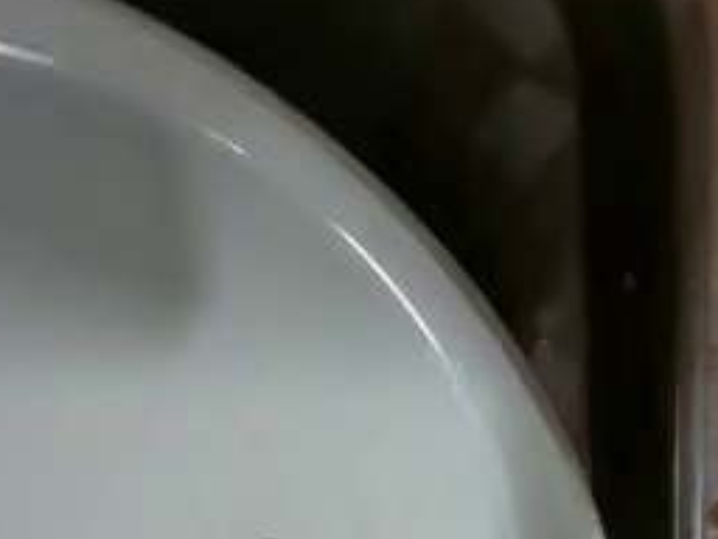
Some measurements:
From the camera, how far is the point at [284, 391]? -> The point at [284, 391] sits about 5.1 inches away.
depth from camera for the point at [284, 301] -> The camera is 4.9 inches from the point at [284, 301].
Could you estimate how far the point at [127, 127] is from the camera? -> I'd estimate 4.7 inches.
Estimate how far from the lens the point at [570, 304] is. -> Its depth is about 4.8 inches.
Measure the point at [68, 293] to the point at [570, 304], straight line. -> approx 2.7 inches
